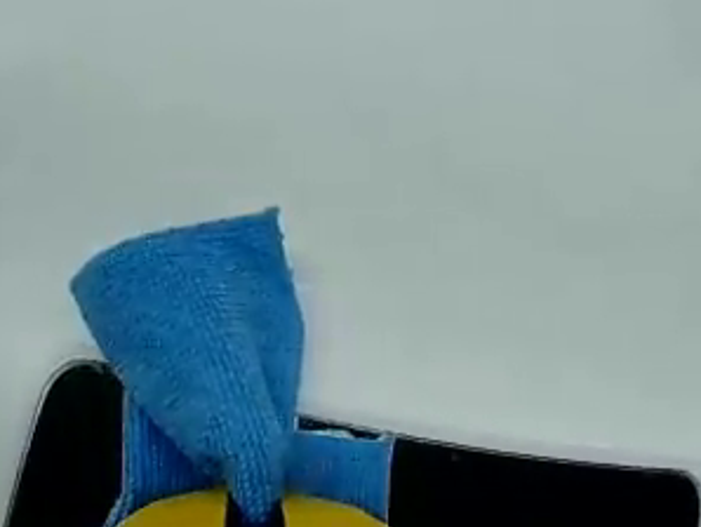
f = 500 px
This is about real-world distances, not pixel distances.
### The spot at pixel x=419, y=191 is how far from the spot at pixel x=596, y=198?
Roughly 7.5 centimetres.

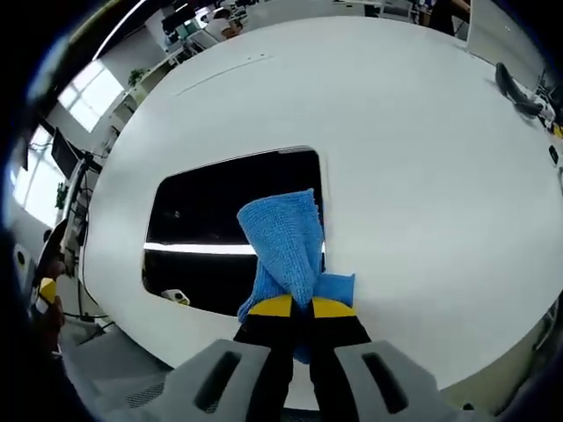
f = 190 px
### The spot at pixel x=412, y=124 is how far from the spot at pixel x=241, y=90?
Roughly 26.2 centimetres.

